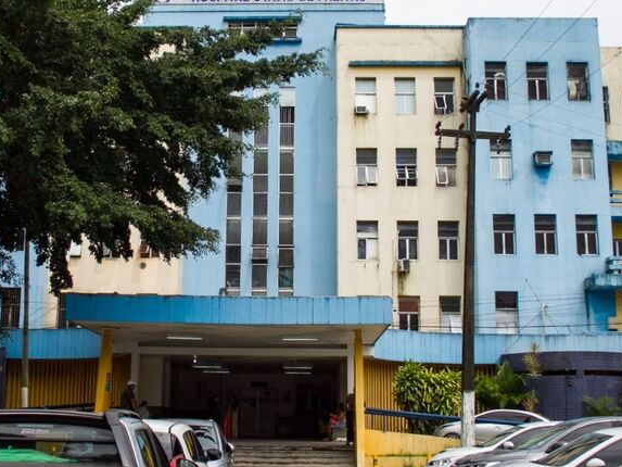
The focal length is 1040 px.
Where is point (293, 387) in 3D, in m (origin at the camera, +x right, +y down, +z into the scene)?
(-0.65, 5.62, 38.57)

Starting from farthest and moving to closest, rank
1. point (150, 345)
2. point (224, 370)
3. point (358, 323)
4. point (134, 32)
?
point (224, 370) → point (150, 345) → point (358, 323) → point (134, 32)

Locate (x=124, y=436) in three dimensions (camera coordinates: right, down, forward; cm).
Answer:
(-130, 141, 729)

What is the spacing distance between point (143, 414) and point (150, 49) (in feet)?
23.3

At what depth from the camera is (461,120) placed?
40.0 metres

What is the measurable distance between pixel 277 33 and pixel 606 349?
63.4ft

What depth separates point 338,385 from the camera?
3773cm

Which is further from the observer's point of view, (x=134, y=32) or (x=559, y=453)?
(x=134, y=32)

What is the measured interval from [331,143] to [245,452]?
16.0 metres

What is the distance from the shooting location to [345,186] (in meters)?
39.7

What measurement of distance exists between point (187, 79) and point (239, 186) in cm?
2204

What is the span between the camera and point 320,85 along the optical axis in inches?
1633

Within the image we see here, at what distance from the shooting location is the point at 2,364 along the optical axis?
33447mm

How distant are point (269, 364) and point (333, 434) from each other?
16.9ft

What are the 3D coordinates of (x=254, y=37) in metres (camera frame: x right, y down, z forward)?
(-1.07, -3.73, 19.69)

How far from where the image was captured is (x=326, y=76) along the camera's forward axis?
41.2m

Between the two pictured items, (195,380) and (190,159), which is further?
(195,380)

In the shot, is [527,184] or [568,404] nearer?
[568,404]

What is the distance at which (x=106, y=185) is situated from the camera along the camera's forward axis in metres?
17.2

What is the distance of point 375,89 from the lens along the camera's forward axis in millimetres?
40533

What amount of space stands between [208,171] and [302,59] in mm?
2977

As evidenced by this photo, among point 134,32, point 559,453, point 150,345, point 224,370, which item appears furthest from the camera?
point 224,370

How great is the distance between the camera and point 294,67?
1961cm
